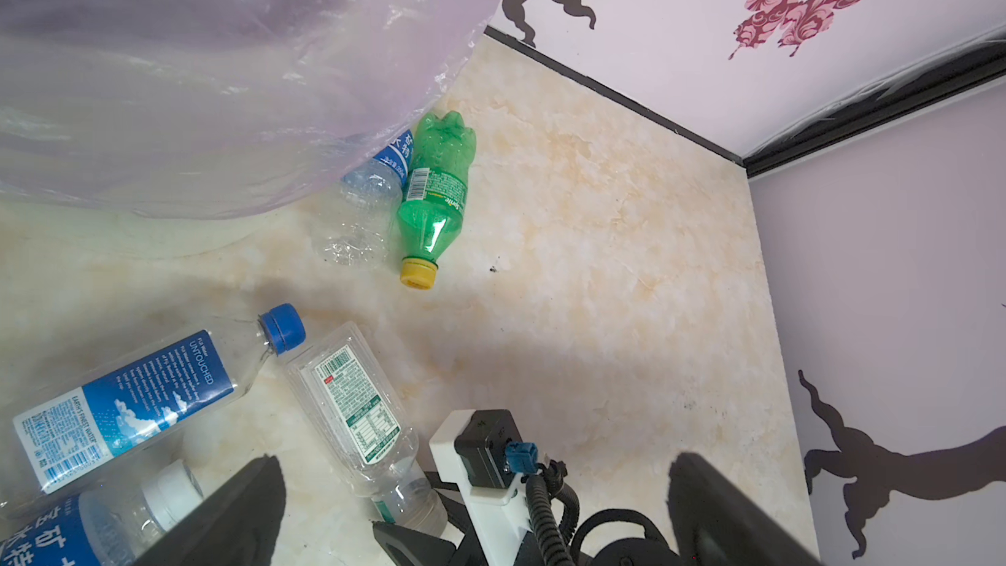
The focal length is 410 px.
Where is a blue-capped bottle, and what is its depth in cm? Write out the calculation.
Position in the image: (38, 452)
Endpoints: (117, 360), (160, 438)
Apparent size = √((160 − 117)² + (438 − 360)²) = 89 px
True size ≈ 4.9 cm
Distance = focal length × true size ÷ apparent size = 410 × 4.9 ÷ 89 = 22.6 cm
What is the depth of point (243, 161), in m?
0.134
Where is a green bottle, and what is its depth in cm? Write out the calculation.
Position in the image: (431, 211)
Endpoints: (417, 288), (449, 113)
Apparent size = √((449 − 417)² + (288 − 113)²) = 178 px
True size ≈ 16.1 cm
Distance = focal length × true size ÷ apparent size = 410 × 16.1 ÷ 178 = 37.1 cm
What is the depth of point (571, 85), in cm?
59.1
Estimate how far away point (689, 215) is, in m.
0.655
